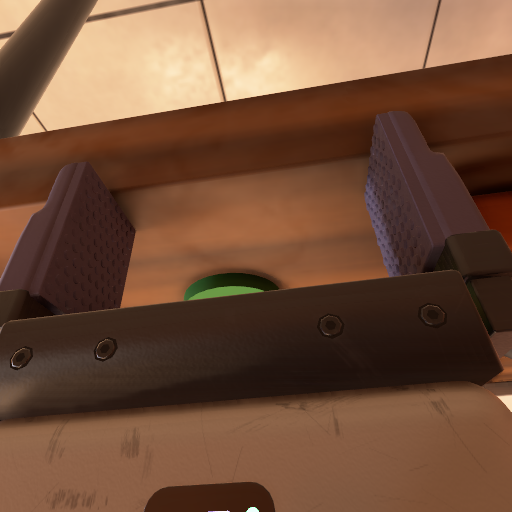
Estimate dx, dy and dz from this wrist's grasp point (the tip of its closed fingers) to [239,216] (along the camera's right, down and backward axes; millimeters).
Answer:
(0, 11, -16)

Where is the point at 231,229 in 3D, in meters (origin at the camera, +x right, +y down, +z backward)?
(-0.011, -0.011, -0.151)

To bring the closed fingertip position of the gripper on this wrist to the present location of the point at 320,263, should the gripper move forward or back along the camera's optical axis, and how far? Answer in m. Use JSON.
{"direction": "forward", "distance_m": 0.046}

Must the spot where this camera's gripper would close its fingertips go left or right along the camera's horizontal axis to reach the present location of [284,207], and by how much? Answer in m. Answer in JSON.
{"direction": "right", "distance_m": 0.018}

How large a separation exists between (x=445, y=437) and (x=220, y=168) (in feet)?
0.347

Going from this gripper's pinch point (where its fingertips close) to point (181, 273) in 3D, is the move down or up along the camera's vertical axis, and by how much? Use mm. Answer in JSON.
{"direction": "down", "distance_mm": 36}

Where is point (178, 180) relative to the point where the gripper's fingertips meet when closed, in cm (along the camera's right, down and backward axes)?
(-2.2, 0.0, 0.0)

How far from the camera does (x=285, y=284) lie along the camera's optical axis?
190 mm

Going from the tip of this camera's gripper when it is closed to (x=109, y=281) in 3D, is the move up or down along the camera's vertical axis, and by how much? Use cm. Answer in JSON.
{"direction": "down", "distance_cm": 3.6}

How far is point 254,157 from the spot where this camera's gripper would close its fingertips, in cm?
1.1

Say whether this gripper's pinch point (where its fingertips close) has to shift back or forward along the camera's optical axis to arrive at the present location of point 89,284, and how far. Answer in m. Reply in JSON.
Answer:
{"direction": "back", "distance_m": 0.019}

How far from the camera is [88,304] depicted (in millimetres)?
108

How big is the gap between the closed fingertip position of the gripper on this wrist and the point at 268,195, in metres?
0.014

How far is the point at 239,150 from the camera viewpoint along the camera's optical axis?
0.133 metres

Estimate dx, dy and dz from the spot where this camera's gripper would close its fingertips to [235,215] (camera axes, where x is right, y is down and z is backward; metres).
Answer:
(-0.002, 0.011, -0.015)

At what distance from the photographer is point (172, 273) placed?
17.6cm

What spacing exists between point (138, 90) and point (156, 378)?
1.065 m

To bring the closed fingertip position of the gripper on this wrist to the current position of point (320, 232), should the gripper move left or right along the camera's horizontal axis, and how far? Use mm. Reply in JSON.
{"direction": "right", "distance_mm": 35}

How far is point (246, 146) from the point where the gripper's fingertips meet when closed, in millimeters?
16

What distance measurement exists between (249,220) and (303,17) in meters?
0.895
